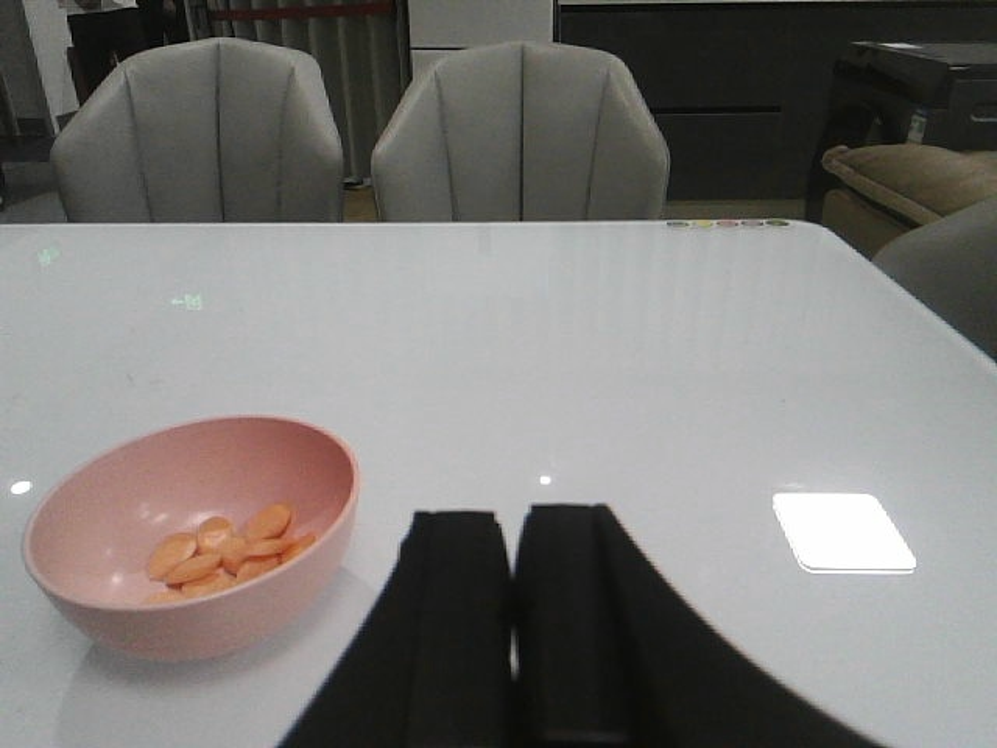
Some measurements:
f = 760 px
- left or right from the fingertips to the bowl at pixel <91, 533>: left
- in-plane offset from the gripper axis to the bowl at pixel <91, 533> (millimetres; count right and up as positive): [-175, -115]
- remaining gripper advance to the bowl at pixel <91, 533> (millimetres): 181
